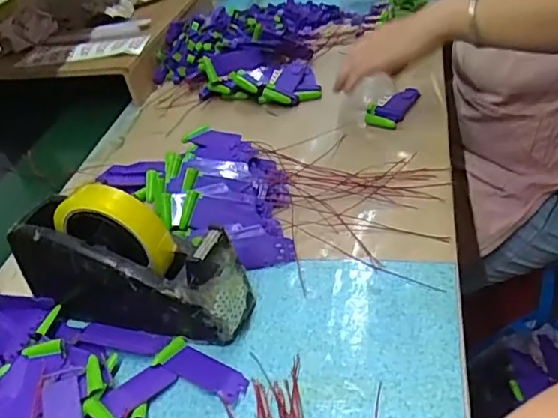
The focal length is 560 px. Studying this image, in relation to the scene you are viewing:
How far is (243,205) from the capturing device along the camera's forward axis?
536mm

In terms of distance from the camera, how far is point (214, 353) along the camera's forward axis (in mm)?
448

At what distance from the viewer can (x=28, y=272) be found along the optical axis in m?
0.488

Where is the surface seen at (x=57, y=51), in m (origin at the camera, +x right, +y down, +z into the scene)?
(-0.328, -0.234, 0.848)

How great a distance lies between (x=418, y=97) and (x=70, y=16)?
60.8 centimetres

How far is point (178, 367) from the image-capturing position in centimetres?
43.5

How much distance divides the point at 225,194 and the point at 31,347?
0.208 meters

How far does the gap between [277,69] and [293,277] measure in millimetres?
400

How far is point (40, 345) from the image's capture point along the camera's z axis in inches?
17.65

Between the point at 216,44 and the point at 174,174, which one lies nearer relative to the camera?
the point at 174,174

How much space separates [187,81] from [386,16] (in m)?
0.308

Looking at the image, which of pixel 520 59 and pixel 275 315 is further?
pixel 520 59

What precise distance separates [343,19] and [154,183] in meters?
0.559

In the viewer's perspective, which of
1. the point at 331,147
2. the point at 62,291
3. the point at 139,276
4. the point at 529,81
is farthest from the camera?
the point at 529,81

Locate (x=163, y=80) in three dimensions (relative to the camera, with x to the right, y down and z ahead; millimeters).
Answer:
(-177, -197, 869)

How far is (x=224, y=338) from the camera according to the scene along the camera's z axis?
0.446 metres

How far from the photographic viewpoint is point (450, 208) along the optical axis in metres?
0.531

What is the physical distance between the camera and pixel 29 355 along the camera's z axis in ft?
1.470

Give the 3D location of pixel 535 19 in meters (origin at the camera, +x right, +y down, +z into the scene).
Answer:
(0.242, -0.179, 0.521)

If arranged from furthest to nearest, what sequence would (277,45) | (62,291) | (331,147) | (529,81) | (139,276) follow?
(277,45) → (529,81) → (331,147) → (62,291) → (139,276)

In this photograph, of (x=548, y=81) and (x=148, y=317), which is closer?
(x=148, y=317)

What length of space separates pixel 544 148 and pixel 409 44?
0.276 meters

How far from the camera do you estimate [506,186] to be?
786 millimetres
